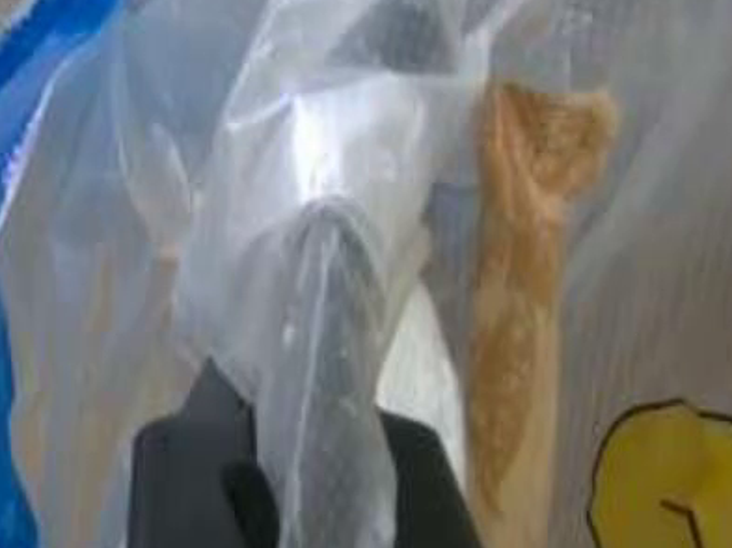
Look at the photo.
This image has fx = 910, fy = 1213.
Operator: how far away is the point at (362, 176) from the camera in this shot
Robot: 11.2 cm
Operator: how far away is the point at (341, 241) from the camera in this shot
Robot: 10.8 cm
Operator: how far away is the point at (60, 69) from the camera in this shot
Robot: 14.4 cm
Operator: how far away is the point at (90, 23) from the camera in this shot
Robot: 14.5 cm
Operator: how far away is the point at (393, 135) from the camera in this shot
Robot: 11.6 cm
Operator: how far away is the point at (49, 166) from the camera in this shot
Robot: 14.4 cm
